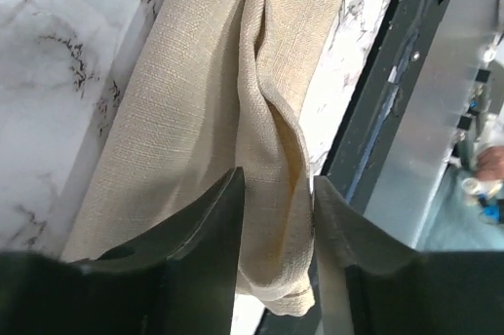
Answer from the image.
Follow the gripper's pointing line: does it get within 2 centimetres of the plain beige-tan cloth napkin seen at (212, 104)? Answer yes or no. No
